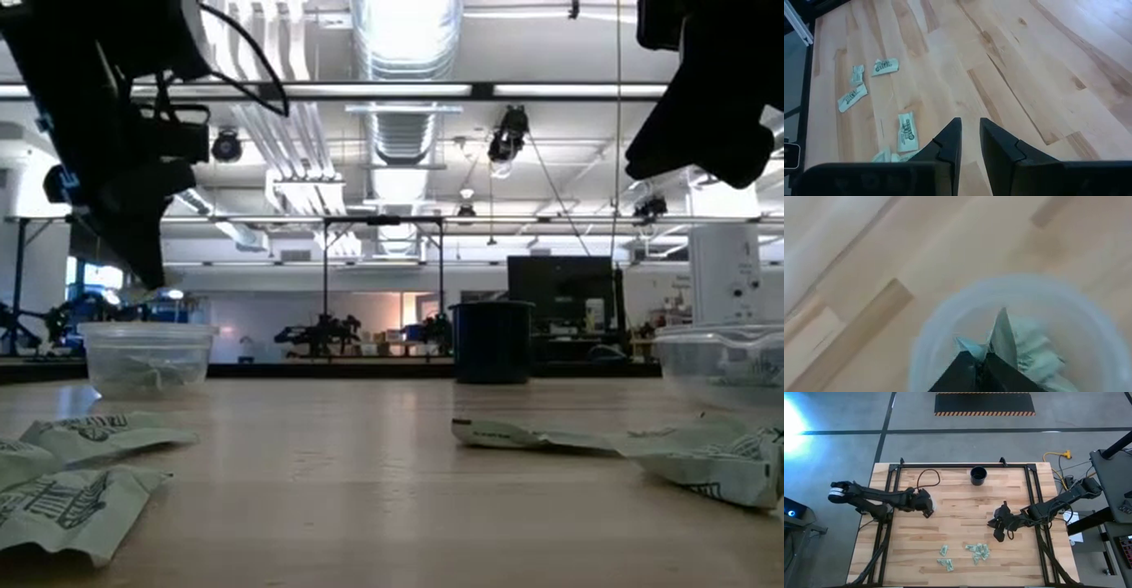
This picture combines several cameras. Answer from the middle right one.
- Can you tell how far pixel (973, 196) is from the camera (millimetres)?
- It's about 227 mm away.
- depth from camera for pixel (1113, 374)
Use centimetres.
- 18 cm.
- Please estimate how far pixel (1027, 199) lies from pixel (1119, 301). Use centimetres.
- approx 9 cm
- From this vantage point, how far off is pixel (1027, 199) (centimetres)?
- Around 22 cm.
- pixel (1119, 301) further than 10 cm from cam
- yes
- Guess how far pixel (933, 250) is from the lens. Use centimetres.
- Close to 22 cm.
